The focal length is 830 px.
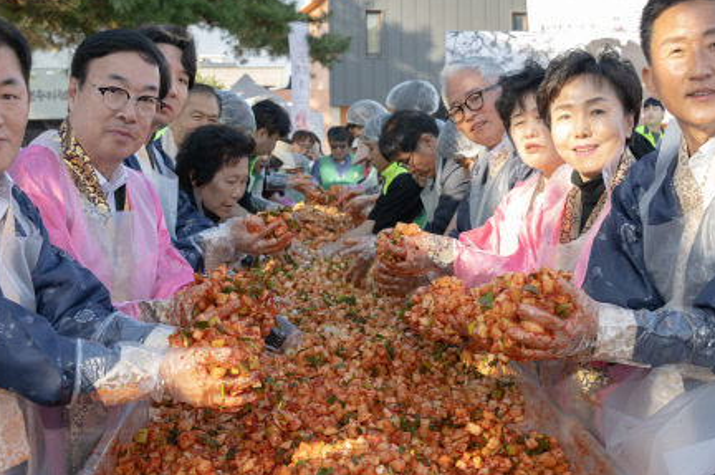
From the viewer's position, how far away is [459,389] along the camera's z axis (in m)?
3.09

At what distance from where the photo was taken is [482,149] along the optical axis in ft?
15.5

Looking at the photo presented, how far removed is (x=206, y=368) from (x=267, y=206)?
4.23 metres

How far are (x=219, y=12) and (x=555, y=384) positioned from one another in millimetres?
12082

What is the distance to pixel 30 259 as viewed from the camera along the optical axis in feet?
7.04

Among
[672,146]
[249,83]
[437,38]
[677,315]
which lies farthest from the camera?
[437,38]

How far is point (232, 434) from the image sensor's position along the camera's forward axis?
257cm

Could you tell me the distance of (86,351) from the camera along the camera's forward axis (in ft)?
6.25

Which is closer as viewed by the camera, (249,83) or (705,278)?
(705,278)

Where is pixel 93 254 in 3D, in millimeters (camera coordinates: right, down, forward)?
(-845, 53, 2653)

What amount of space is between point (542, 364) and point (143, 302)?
1355mm

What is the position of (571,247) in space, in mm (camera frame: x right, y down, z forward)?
(716, 33, 2796)

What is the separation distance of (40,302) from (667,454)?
5.17 feet

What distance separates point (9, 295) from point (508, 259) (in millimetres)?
1999

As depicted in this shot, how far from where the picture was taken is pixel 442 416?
2841mm

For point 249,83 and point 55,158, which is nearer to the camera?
point 55,158

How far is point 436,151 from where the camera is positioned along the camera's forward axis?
5431mm

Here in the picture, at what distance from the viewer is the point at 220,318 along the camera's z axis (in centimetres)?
223

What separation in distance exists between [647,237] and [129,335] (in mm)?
1360

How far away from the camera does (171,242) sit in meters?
3.18

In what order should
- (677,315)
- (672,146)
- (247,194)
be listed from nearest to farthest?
(677,315)
(672,146)
(247,194)

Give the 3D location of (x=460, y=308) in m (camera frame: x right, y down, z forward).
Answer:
(0.29, 0.20, 2.34)

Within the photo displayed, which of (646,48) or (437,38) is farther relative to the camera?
(437,38)
